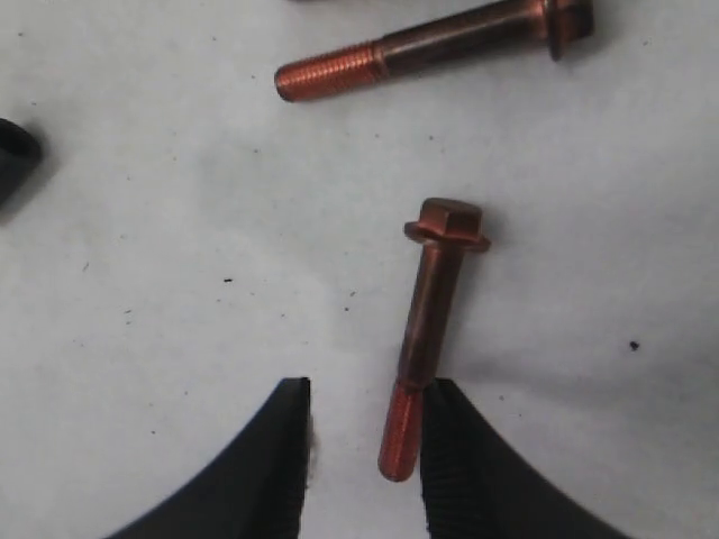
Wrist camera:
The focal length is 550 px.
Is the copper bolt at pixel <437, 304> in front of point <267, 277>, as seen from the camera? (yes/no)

Yes

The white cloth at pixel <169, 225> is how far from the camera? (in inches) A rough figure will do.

About 6 in from the camera.

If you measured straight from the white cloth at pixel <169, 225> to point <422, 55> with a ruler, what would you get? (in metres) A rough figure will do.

0.08 m or so.

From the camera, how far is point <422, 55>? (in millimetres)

Roughly 123 mm from the viewpoint.

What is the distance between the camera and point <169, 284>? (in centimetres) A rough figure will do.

Around 16 cm.

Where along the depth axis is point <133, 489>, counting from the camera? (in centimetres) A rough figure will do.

It's roughly 17 cm from the lens.

